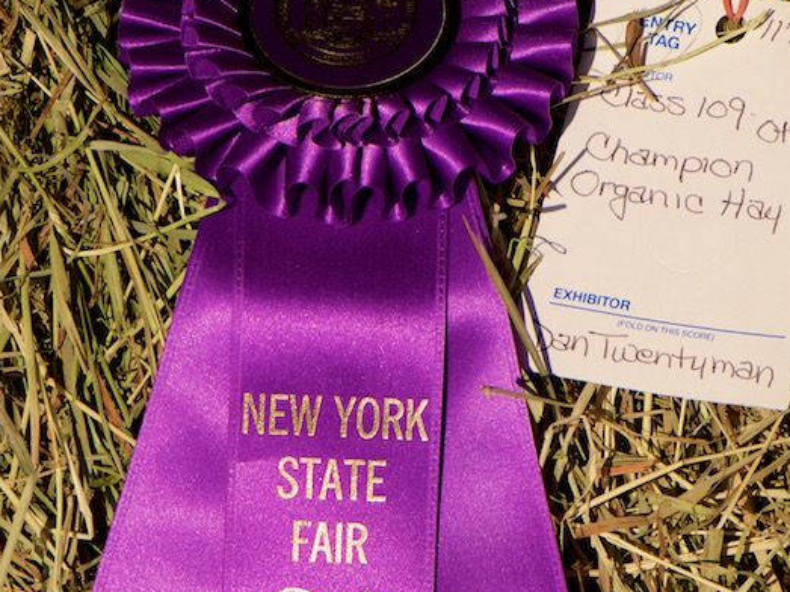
How distant is the spot at (82,526) from the paper entry tag located at (695,194)? Reply in plain English.
Approximately 7.0 inches.
Depth estimate for the pleated ribbon rosette located at (337,473), please. Reply in plain English.
Depth: 16.7 inches.
Depth to the circular center medallion, please. Reply in plain English.
Depth: 16.4 inches.
For this image, determine the depth of the paper entry tag. Reply in plain English.
Approximately 16.8 inches.
